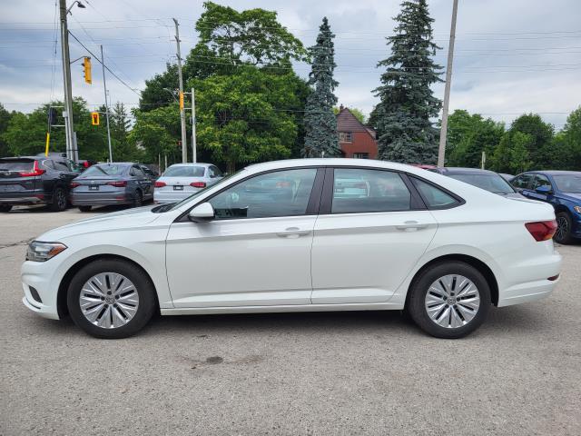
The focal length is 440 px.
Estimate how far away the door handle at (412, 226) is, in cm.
335.1
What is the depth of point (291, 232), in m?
3.33
